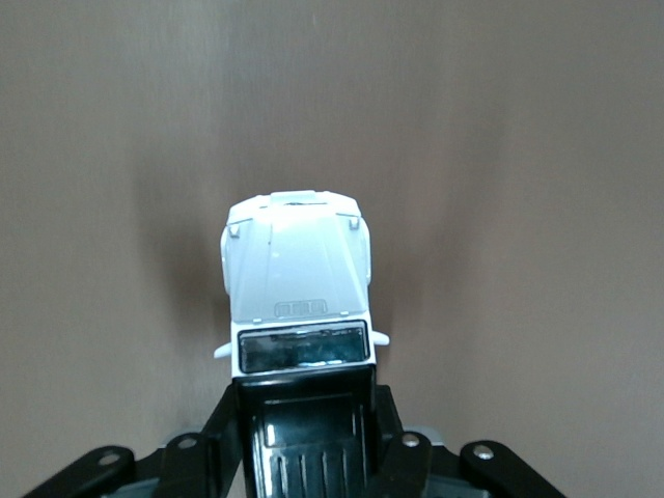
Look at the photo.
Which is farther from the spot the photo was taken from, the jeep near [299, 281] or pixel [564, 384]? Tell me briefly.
The more distant is pixel [564, 384].
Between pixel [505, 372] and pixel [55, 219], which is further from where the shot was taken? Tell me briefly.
Farther: pixel [505, 372]
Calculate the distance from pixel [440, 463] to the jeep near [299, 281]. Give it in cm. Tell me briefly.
About 6.6 centimetres.
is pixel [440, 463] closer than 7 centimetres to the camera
nope
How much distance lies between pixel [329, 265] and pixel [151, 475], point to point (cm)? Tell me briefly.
Close to 7.7 centimetres.
